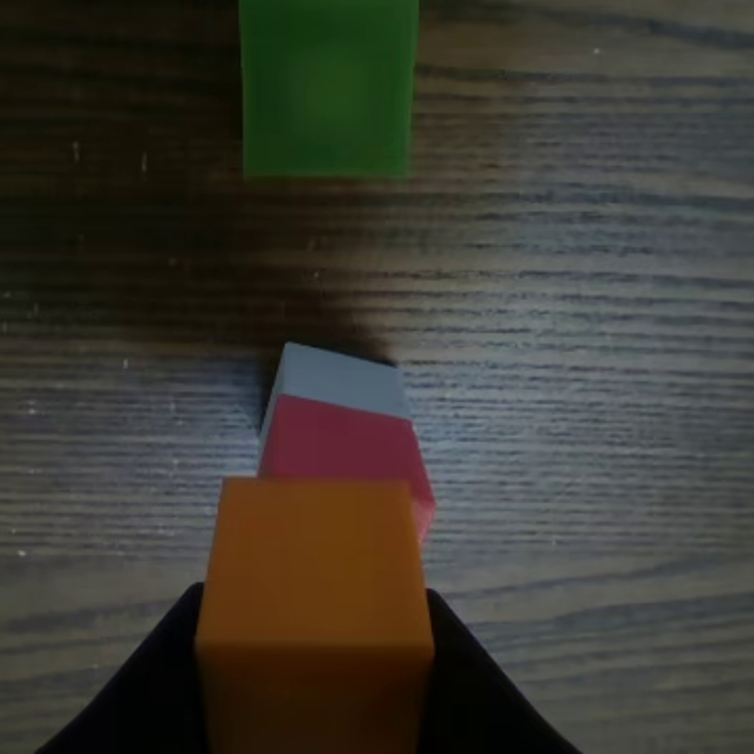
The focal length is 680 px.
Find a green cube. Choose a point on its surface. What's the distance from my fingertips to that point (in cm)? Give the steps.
Where the fingertips would meet: pixel (305, 629), depth: about 9.6 cm
Green cube: pixel (329, 49), depth: about 10.2 cm
Ahead = object depth - fingertip depth = 10.2 - 9.6 = 0.6 cm
Right of the fingertips: about 0.4 cm
Down from the fingertips: about -8.5 cm
Total distance = sqrt(ahead^2 + right^2 + down^2) = sqrt(0.6^2 + 0.4^2 + (-8.5)^2) = 8.5 cm
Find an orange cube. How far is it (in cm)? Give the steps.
Position in the image: (315, 646)
Edges: (200, 615), (428, 615)
Size in pixels = 428 - 200 = 228 px
Real size: about 2.6 cm
Depth = focal length * real size / size in pixels = 680 * 2.6 / 228 = 7.8 cm
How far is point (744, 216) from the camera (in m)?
0.136
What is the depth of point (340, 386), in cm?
13.1
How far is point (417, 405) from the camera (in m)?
0.152
